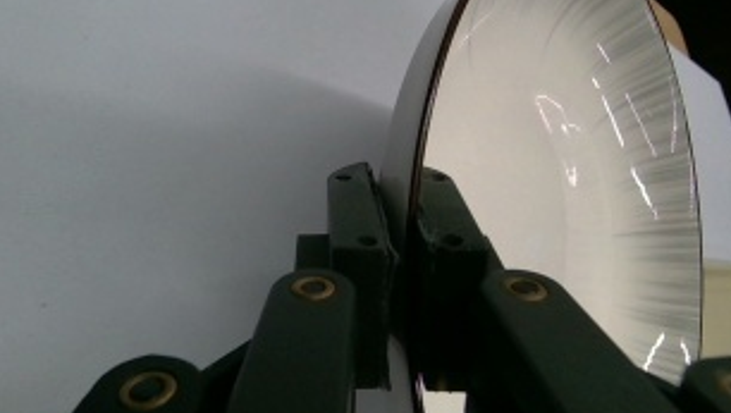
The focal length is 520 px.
* **viewer distance to point (194,325):** 12.3 centimeters
* **nearer the camera, point (3,337) or point (369,84):** point (3,337)
* **front-most of point (598,103), point (168,347):** point (168,347)
* **depth at point (548,37):** 18.7 centimeters
